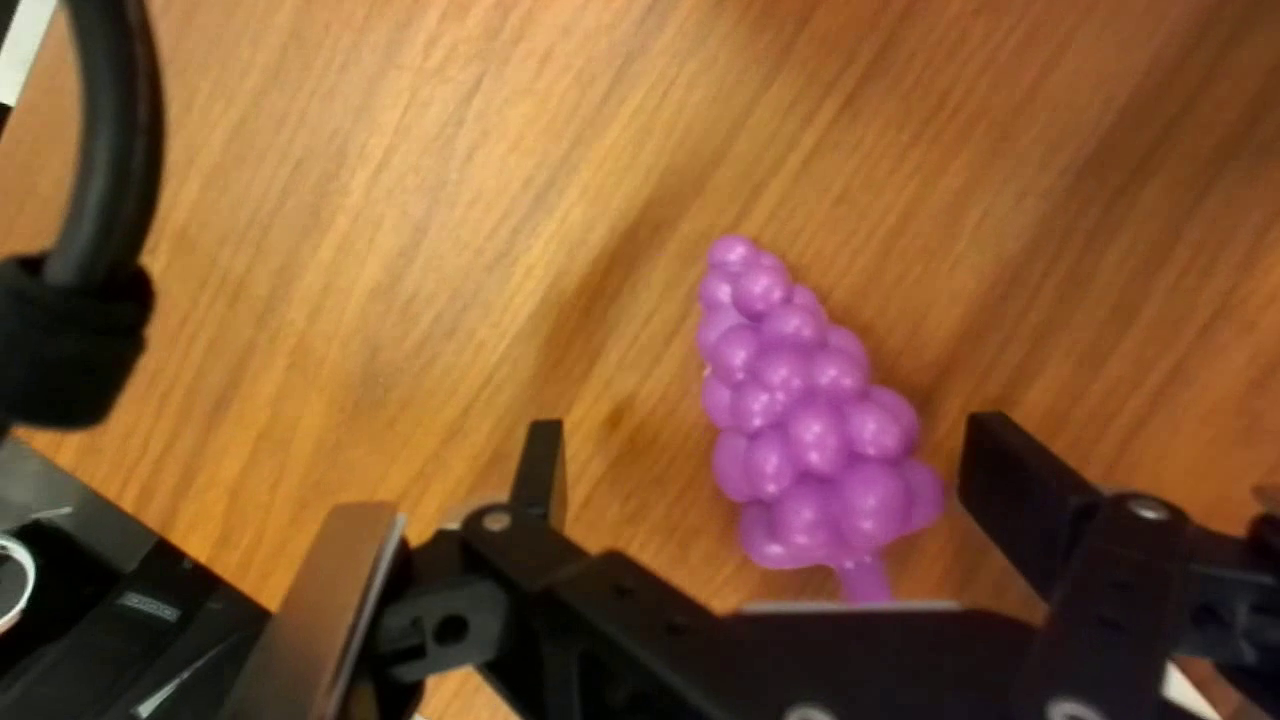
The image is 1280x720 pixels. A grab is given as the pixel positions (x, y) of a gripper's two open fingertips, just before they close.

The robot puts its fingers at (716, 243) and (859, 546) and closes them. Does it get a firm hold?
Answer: No

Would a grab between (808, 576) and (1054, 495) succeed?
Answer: No

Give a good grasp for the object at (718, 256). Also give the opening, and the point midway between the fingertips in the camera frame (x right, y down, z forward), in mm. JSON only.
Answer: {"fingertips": [[654, 433], [929, 330]], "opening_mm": 65, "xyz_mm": [32, 5, 165]}

